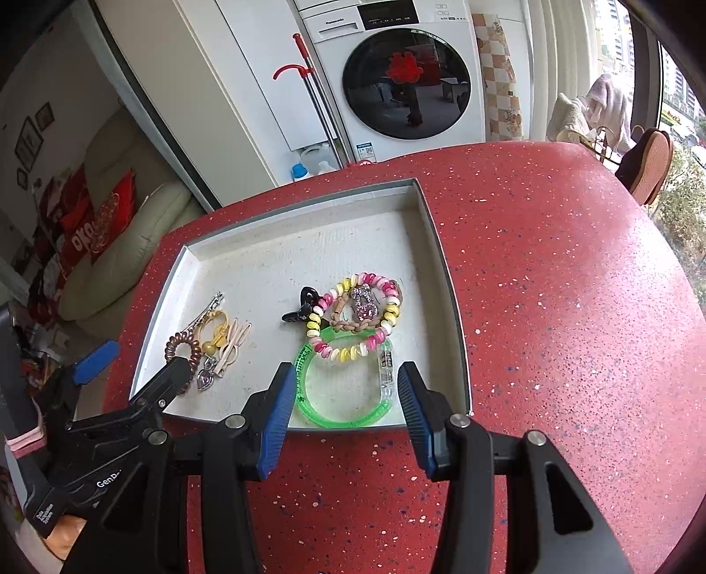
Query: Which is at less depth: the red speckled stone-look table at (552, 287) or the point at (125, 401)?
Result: The red speckled stone-look table at (552, 287)
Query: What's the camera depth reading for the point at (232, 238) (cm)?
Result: Approximately 29.5 centimeters
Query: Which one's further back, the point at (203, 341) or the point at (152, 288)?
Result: The point at (152, 288)
